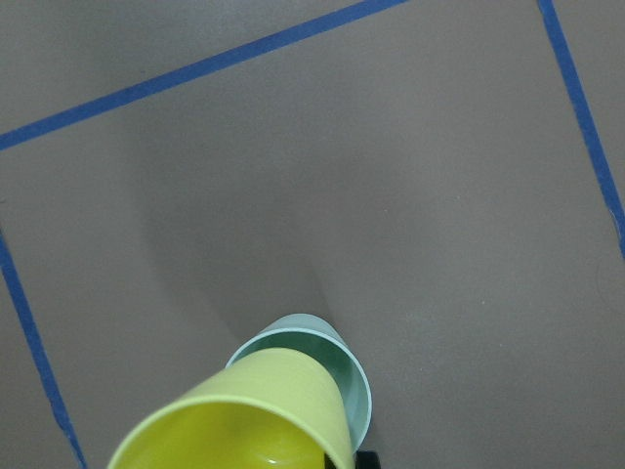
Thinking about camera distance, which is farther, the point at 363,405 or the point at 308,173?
the point at 308,173

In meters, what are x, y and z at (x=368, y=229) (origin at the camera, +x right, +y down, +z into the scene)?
(0.038, -0.003, 0.305)

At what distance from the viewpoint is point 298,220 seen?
0.305 meters

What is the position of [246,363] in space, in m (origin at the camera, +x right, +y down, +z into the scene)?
(-0.025, 0.049, 0.169)

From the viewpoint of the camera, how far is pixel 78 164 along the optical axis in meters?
0.306

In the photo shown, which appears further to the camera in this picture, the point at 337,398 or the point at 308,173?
the point at 308,173

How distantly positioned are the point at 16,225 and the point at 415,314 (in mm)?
279

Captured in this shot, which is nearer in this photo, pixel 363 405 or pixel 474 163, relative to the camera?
pixel 363 405

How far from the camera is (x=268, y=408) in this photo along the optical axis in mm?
131

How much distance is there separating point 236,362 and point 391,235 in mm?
160

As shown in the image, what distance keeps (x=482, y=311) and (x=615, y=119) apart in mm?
156

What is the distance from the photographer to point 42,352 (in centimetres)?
31.0

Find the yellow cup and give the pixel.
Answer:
(244, 420)

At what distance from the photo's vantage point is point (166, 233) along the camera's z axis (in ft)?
1.005

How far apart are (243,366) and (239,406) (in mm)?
26

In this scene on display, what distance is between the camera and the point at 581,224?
0.995 feet

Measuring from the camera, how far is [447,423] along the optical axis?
30.8cm

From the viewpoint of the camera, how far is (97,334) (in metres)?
0.309
